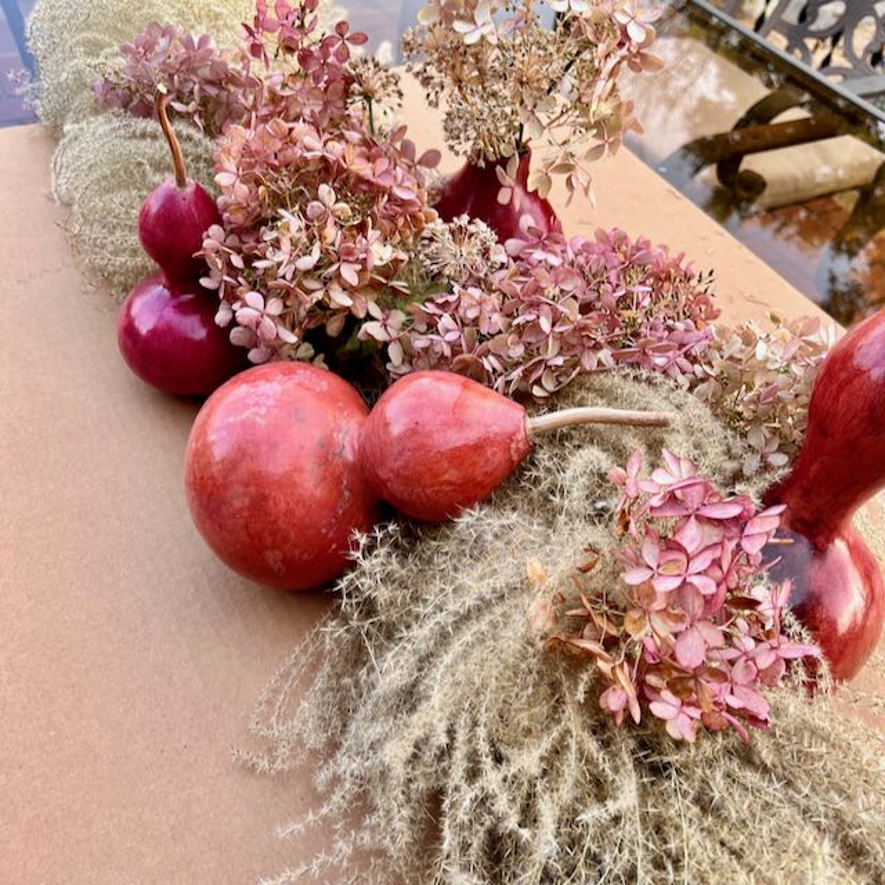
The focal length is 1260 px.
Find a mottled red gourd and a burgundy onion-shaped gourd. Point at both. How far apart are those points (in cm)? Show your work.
Mottled red gourd: pixel (343, 462), depth ≈ 72.6 cm
Burgundy onion-shaped gourd: pixel (176, 292), depth ≈ 83.7 cm
Gap across the image ≈ 16.3 cm
Depth gap = 83.7 − 72.6 = 11.1 cm
Total distance = √(gap across the image² + depth gap²) = √(16.3² + 11.1²) = 19.7 cm
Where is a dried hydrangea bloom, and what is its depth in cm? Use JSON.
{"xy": [566, 314], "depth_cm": 74.5}
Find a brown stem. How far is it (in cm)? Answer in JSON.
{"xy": [595, 419], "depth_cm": 70.7}
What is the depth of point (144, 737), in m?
0.729
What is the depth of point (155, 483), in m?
0.848
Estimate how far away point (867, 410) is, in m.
0.657
